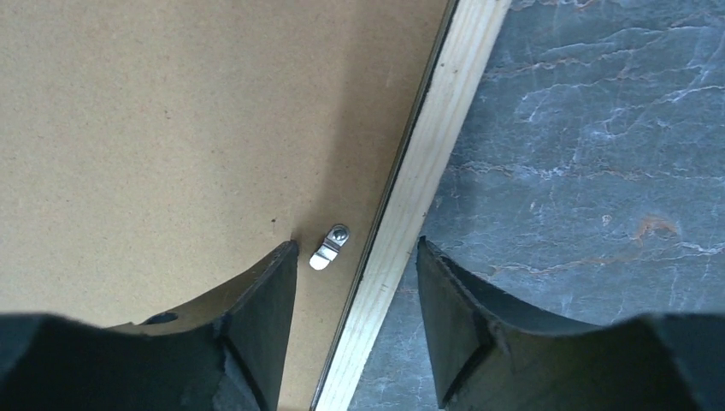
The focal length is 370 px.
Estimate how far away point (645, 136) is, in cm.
14.2
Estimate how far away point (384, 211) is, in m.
0.137
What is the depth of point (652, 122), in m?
0.140
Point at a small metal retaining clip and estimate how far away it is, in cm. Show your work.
Location: (329, 247)
Edge pixels: (314, 269), (345, 225)
Size in pixels = sqrt((345 - 314)**2 + (269 - 225)**2) = 54 px
Actual size ~ 2.3 cm
Distance from the camera = focal length * actual size / size in pixels = 370 * 2.3 / 54 = 15.8 cm
